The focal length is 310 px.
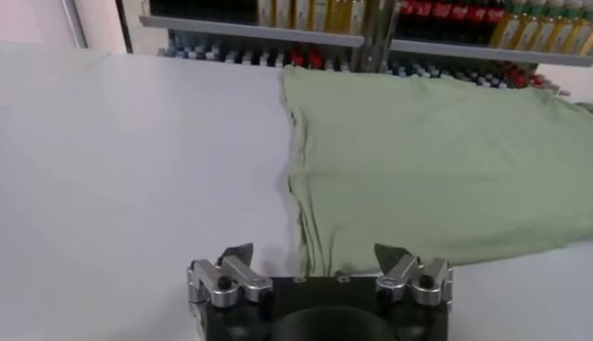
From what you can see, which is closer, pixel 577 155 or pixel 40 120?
pixel 40 120

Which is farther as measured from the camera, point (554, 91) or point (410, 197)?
point (554, 91)

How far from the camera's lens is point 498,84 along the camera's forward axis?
53.22 inches

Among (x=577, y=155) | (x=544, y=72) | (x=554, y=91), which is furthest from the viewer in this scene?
(x=544, y=72)

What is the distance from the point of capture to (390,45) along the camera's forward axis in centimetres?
115.7

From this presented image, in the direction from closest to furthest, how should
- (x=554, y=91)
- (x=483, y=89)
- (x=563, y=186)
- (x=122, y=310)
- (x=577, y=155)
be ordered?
(x=122, y=310) < (x=563, y=186) < (x=577, y=155) < (x=483, y=89) < (x=554, y=91)

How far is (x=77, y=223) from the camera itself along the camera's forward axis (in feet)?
0.835

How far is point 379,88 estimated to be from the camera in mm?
555

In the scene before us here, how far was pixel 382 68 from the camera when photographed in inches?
47.30

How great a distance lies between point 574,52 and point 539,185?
1349 millimetres

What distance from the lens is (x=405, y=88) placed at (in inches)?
22.29

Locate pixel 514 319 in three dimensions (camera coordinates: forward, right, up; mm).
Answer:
(217, 157, -103)

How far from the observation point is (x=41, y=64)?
1.675 ft

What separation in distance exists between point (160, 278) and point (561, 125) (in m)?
0.626

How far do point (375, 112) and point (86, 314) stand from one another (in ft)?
1.387

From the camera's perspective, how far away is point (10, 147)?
328mm

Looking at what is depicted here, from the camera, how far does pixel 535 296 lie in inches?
9.19

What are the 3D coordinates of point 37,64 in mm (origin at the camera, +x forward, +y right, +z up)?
(509, -435, 186)

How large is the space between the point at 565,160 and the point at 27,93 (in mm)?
749

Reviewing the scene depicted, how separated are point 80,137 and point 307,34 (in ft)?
3.370

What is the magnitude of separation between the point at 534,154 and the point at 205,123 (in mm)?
450

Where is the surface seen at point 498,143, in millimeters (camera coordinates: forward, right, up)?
(432, 287, 46)

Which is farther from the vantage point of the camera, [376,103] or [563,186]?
[376,103]
